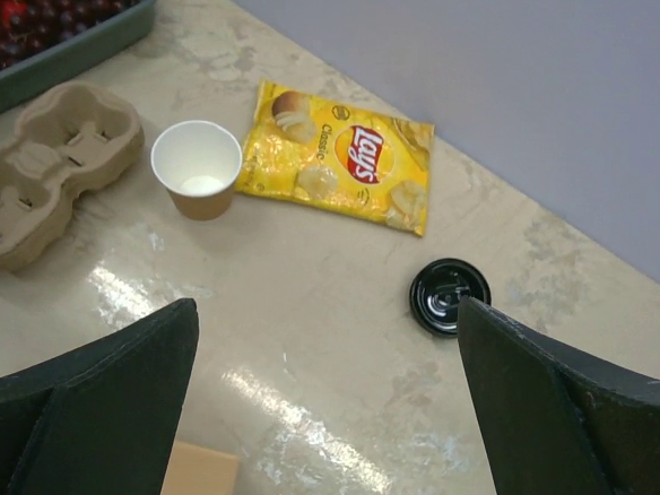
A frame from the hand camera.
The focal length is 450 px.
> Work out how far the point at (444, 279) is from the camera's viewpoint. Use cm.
51.6
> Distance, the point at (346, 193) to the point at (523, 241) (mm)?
251
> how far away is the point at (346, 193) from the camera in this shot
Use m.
0.539
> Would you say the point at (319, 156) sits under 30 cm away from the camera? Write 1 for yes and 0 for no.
0
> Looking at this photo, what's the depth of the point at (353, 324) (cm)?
50.2
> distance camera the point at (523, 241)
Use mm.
591
